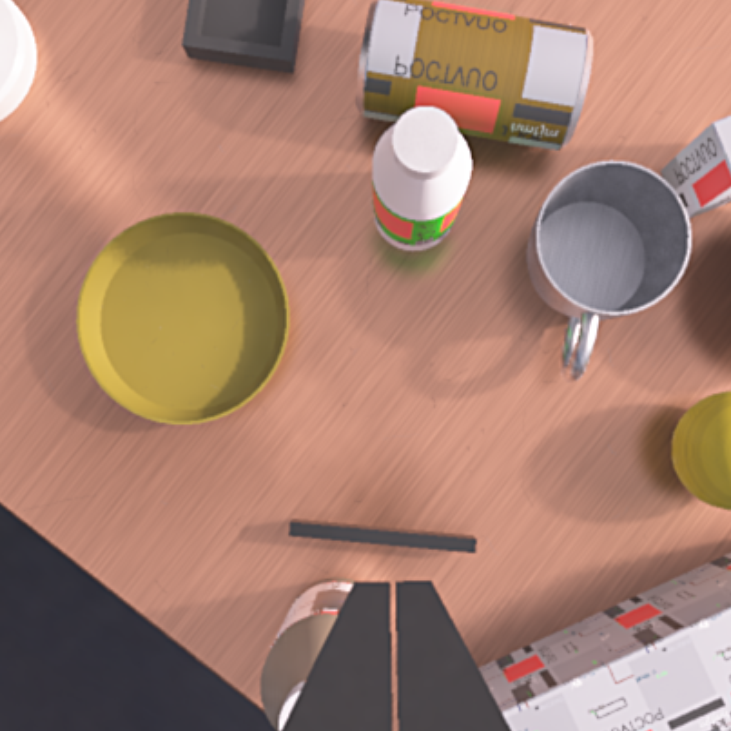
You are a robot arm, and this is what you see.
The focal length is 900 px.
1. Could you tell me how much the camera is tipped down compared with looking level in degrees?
86
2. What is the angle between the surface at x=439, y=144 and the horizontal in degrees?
0
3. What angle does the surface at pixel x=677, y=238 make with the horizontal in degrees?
88
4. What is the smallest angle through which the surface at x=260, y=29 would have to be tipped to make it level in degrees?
0
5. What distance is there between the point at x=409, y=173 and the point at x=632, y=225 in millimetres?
179
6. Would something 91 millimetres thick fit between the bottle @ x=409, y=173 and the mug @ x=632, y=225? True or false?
false
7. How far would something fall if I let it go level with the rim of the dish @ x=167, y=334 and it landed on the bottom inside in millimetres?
16
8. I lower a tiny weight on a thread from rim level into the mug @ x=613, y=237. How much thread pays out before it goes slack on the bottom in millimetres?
60
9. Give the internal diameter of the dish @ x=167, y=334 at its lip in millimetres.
119
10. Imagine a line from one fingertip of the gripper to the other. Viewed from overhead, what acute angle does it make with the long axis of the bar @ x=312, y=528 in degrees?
6
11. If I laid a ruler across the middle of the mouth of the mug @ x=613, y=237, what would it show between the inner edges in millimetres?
78
